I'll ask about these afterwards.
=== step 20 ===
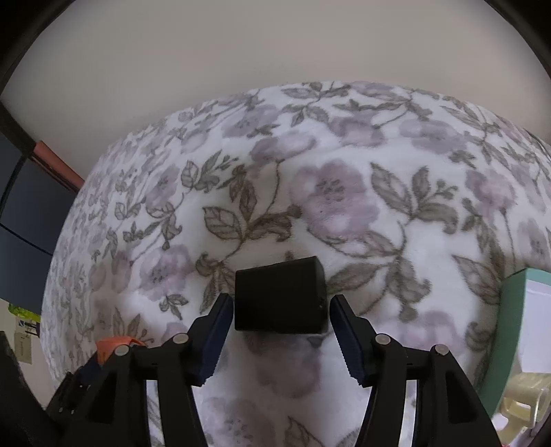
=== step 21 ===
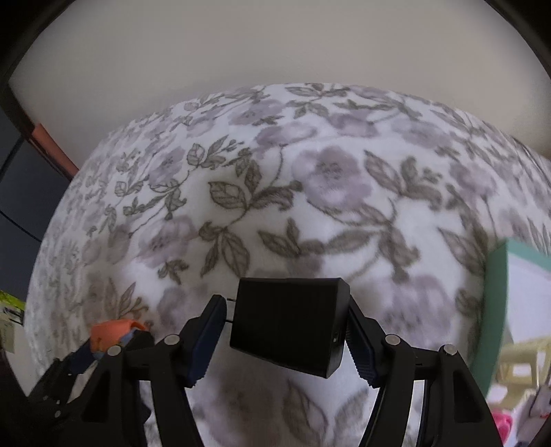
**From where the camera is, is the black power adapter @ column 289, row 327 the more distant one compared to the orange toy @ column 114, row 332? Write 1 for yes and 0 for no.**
0

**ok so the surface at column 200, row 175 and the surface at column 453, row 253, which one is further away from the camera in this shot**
the surface at column 200, row 175

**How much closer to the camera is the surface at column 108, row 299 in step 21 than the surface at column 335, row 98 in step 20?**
36mm

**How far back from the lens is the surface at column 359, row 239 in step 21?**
143mm

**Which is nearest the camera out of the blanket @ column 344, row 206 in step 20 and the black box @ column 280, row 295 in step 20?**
the black box

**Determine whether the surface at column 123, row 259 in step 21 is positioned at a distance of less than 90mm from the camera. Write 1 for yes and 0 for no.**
0

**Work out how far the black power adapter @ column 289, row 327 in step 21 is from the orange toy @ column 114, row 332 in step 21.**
139mm

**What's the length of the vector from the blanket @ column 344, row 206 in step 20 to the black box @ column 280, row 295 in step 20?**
82mm

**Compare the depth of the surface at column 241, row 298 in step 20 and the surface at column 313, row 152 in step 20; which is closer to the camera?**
the surface at column 241, row 298 in step 20

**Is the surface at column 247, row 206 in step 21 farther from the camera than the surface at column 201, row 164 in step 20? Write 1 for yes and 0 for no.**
0

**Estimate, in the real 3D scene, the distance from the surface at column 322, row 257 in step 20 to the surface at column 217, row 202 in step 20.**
109mm

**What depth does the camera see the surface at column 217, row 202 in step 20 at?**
188mm

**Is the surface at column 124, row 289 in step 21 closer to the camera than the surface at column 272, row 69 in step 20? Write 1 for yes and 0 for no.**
1

